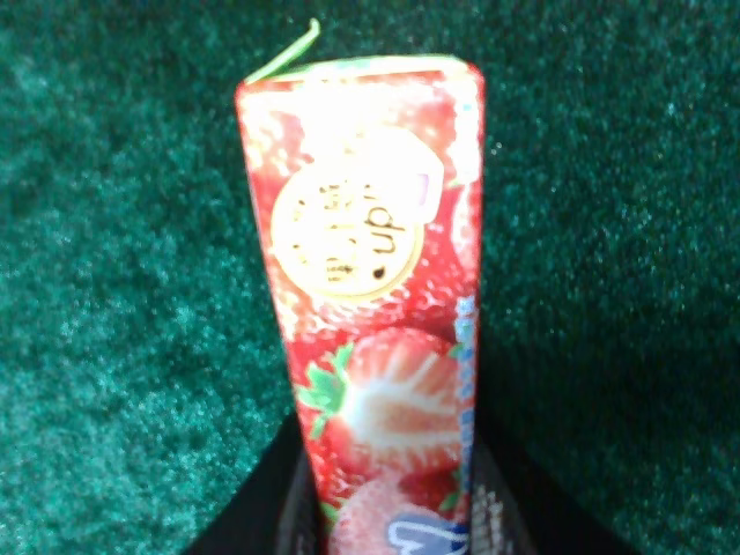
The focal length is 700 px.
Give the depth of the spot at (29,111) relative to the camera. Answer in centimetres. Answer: 9.9 cm
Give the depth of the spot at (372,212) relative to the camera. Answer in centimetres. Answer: 7.8 cm
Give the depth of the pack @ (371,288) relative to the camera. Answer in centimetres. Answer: 8.3 cm
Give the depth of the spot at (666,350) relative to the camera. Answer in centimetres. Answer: 11.7 cm
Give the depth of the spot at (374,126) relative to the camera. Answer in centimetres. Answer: 7.4 cm
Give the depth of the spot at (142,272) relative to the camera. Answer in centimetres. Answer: 10.9 cm
